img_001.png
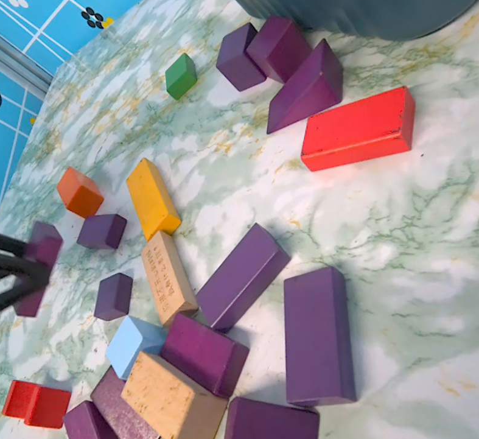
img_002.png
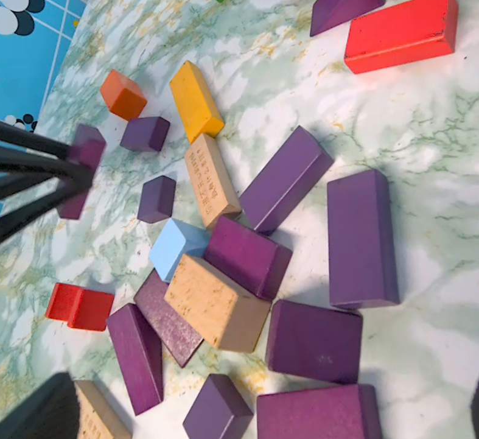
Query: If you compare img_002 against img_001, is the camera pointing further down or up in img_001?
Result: up
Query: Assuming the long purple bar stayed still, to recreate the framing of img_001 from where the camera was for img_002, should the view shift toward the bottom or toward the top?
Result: toward the top
